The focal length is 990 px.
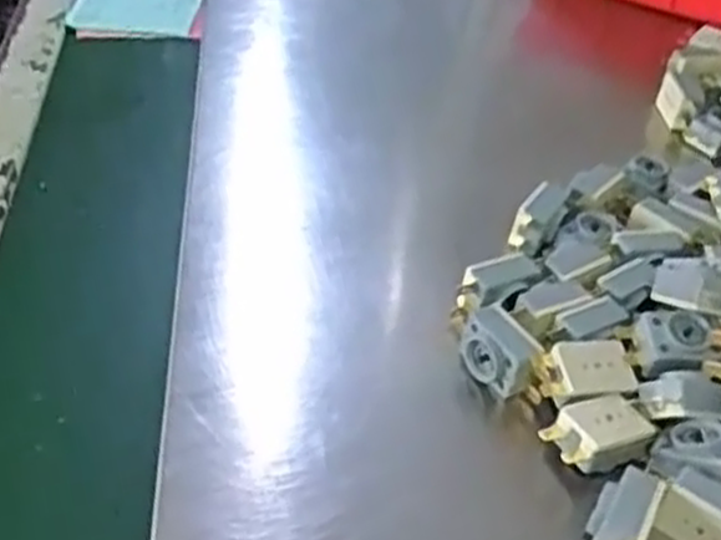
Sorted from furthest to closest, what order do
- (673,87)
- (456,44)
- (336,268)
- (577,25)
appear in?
1. (456,44)
2. (577,25)
3. (673,87)
4. (336,268)

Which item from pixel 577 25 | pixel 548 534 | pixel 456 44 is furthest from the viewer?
pixel 456 44

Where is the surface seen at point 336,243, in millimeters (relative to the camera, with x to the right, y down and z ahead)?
(-13, -15, 551)

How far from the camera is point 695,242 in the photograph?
556 mm

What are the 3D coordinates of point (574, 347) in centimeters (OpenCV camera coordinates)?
(9.9, 3.6, 45.6)

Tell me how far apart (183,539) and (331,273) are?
181 mm

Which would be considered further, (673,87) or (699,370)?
(673,87)

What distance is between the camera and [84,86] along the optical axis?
2.300 ft

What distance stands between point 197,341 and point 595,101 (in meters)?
0.527

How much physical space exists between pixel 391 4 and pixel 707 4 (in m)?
0.274

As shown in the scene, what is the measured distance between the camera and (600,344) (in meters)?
0.466

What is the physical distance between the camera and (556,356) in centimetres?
45.6

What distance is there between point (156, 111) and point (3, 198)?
110 mm

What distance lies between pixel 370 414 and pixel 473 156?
0.465 meters

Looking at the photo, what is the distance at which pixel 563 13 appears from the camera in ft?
2.877

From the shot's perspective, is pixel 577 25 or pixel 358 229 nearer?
pixel 358 229

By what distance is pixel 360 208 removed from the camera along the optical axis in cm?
57.9

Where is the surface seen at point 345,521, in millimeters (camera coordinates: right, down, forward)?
(-6, 103, 404)

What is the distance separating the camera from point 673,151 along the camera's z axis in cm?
69.9

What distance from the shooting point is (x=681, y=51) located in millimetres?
736

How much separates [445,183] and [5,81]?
38.9 centimetres

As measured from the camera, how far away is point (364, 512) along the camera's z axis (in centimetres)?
41.0

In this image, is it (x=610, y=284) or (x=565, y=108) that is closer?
(x=610, y=284)
